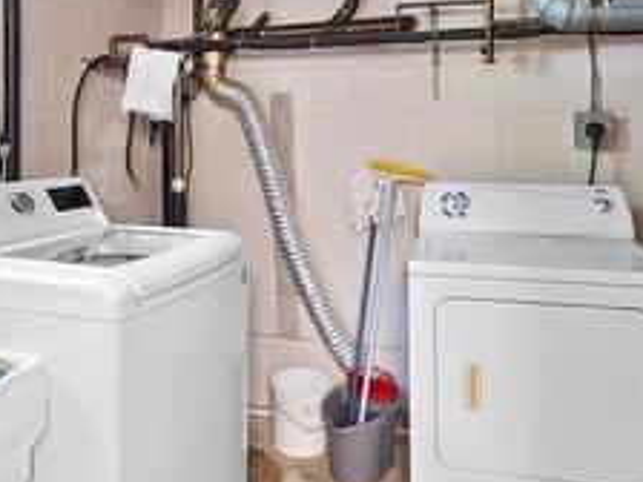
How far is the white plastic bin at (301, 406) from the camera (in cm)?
248.4
